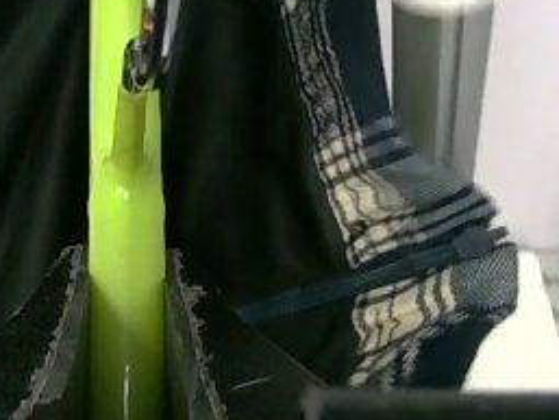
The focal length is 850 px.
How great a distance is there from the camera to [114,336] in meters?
0.134

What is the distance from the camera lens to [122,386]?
13.0cm

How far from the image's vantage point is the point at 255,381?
105 millimetres

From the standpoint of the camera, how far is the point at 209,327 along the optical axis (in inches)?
4.96

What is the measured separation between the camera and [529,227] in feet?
2.477

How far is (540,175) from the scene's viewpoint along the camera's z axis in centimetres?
69.9

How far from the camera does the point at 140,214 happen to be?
144 millimetres

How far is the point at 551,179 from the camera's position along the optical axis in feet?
2.315
